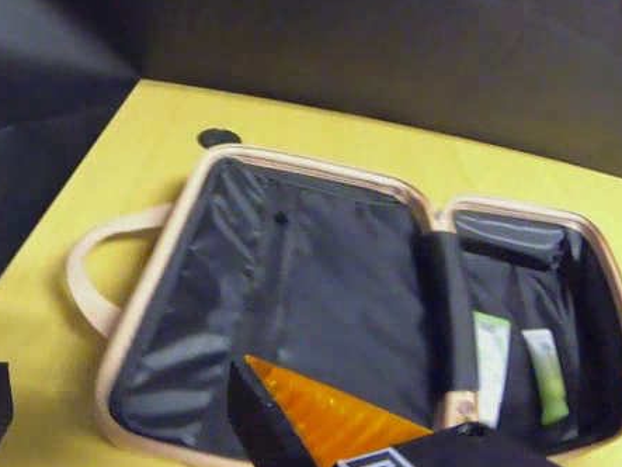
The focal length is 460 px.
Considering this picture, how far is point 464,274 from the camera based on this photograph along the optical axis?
367mm

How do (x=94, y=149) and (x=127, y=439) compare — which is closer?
(x=127, y=439)

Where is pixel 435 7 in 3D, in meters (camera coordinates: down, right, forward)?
(-0.269, 0.170, 0.450)

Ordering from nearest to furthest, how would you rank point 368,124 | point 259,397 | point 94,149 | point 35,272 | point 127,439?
1. point 259,397
2. point 127,439
3. point 35,272
4. point 94,149
5. point 368,124

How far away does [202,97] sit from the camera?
578 mm

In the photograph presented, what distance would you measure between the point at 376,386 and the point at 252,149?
26.2 centimetres

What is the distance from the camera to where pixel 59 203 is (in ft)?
1.267

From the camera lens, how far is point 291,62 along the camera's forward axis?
52.5 centimetres

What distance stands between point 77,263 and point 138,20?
1.150 ft

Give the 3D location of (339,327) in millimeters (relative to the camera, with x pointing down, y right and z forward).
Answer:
(76, 24, 324)

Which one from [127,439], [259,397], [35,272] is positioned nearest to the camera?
[259,397]

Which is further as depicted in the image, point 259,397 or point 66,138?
point 66,138

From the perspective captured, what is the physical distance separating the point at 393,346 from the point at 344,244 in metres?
0.109

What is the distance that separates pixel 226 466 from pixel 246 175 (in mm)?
281

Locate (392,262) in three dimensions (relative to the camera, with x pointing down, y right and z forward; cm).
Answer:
(2.9, 7.1, 38.2)

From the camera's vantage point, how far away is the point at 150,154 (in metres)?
0.476

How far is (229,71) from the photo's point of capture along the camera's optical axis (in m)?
0.539

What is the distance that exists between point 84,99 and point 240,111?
0.713ft

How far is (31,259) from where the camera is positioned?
333 mm

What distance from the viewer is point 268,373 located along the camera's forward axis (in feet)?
0.487

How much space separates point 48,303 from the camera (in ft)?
1.026

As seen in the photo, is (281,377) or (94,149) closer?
(281,377)

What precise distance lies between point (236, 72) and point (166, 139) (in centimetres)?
14.2
